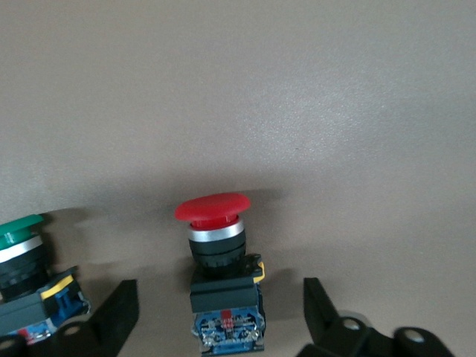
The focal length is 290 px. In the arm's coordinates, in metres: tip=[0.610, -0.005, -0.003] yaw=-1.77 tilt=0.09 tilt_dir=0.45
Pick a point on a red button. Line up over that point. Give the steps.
Red button: at (210, 212)
Spot straight below the gripper: (220, 284)
Error right in the picture ≈ -0.002 m
Error up in the picture ≈ 0.044 m
Picture right, in the arm's axes = (cos(yaw), sin(yaw)) = (cos(-1.77), sin(-1.77)) = (-0.198, -0.980)
Picture up, in the arm's axes = (-sin(yaw), cos(yaw)) = (0.980, -0.198)
Move = error right · picture right + error up · picture up = -0.002 · (-0.198, -0.980) + 0.044 · (0.980, -0.198) = (0.044, -0.007) m
Goal = tip + move = (0.610, -0.005) + (0.044, -0.007) = (0.654, -0.012) m
Length of the move = √(0.044² + (-0.007)²) = 0.045 m
Lined up already (within 0.02 m)? 0.045 ≥ 0.02, so no
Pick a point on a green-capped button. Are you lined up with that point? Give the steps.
Green-capped button: at (15, 232)
Spot straight below the gripper: (220, 284)
Error right in the picture ≈ -0.108 m
Error up in the picture ≈ 0.033 m
Picture right, in the arm's axes = (cos(yaw), sin(yaw)) = (cos(-1.77), sin(-1.77)) = (-0.198, -0.980)
Picture up, in the arm's axes = (-sin(yaw), cos(yaw)) = (0.980, -0.198)
Move = error right · picture right + error up · picture up = -0.108 · (-0.198, -0.980) + 0.033 · (0.980, -0.198) = (0.054, 0.099) m
Goal = tip + move = (0.610, -0.005) + (0.054, 0.099) = (0.664, 0.094) m
Length of the move = √(0.054² + 0.099²) = 0.113 m
Lined up (within 0.02 m)? 0.113 ≥ 0.02, so no
